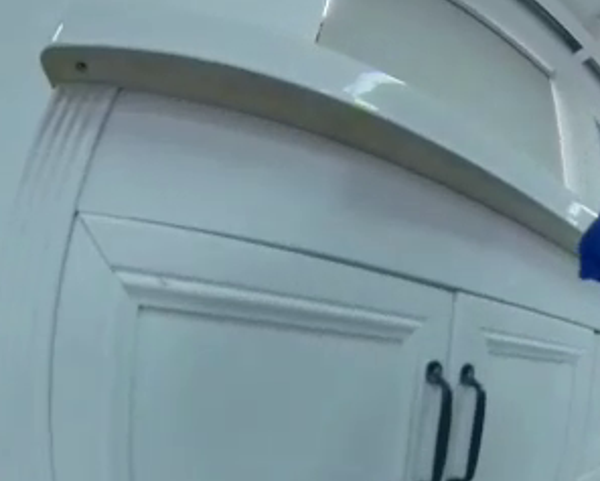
The surface at column 339, row 410 or the surface at column 477, row 372, farther from camera? Answer: surface at column 477, row 372
what depth is the surface at column 262, row 258 at
Answer in centimeters. Answer: 20
Estimate the camera's range to the surface at column 226, row 376. Answer in centimeters. Answer: 18
is the surface at column 339, row 118 nearer to camera compared to the surface at column 554, row 331
True or false? Answer: True.
Quick one: depth of the surface at column 116, row 132, in centimeters? Answer: 20
